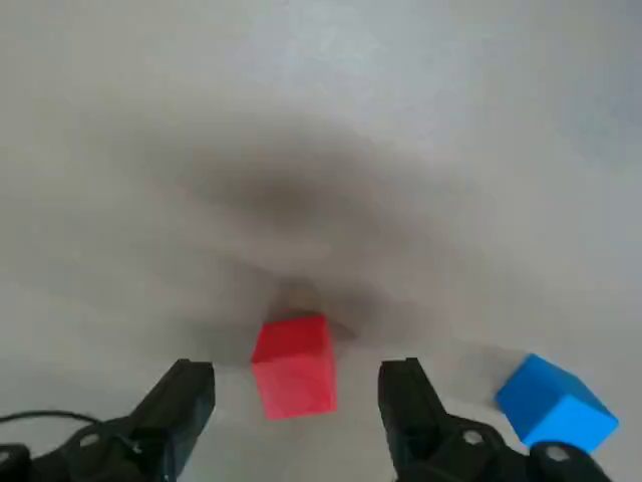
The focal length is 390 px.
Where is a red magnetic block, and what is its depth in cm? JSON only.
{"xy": [294, 365], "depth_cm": 17.6}
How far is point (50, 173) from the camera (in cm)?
18.4
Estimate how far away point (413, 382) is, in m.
0.121
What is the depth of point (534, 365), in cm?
21.2
